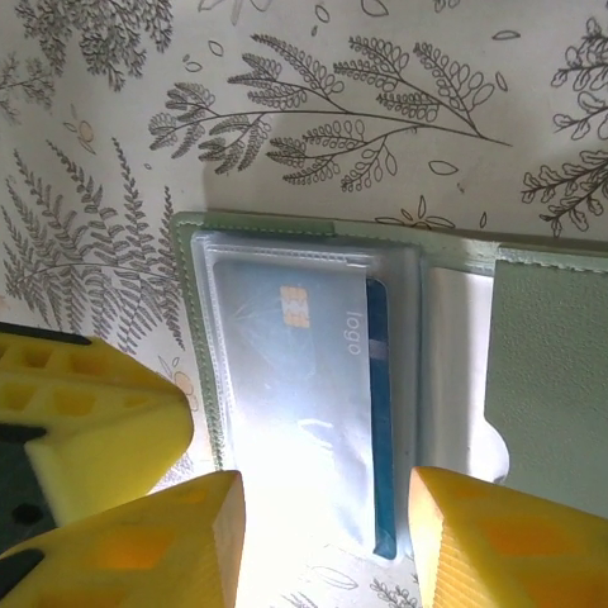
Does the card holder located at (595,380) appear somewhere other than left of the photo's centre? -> yes
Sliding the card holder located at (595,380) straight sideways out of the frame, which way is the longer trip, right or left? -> left
